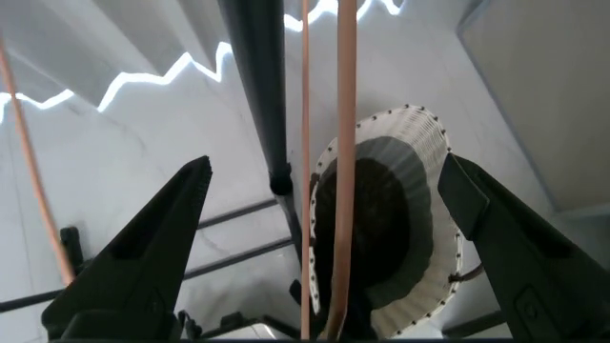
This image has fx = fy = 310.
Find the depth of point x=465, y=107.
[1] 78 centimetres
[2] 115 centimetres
2
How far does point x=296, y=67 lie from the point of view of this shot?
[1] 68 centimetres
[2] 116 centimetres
2
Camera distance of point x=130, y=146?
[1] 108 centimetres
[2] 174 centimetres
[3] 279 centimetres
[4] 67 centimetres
1
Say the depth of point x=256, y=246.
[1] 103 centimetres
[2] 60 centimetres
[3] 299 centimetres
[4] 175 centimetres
1
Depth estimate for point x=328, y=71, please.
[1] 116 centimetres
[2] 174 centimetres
1
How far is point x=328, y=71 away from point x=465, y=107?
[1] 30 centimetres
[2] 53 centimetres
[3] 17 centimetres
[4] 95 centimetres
2
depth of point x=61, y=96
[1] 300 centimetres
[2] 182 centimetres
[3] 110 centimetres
3
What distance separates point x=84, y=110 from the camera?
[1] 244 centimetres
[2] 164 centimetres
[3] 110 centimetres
3
